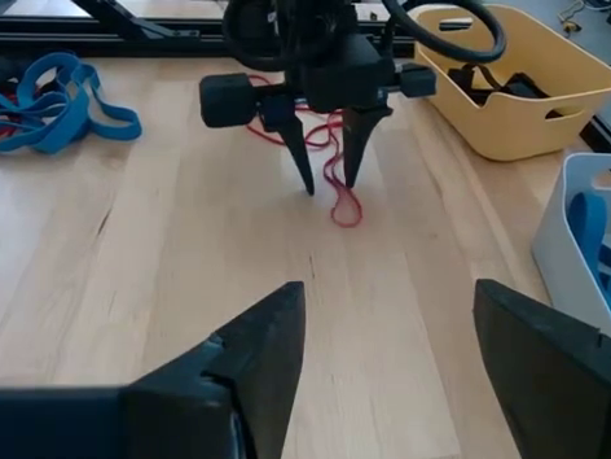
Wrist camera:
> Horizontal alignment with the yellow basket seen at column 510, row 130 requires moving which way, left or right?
Right.
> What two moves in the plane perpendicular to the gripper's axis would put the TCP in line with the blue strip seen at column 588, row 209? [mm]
Right by 170 millimetres / down by 38 millimetres.
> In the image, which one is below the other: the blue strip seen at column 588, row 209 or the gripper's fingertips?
The gripper's fingertips.
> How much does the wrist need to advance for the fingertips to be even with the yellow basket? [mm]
303 millimetres.
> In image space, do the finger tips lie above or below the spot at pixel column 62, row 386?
Above.
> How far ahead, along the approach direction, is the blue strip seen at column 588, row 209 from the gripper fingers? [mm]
203 millimetres.
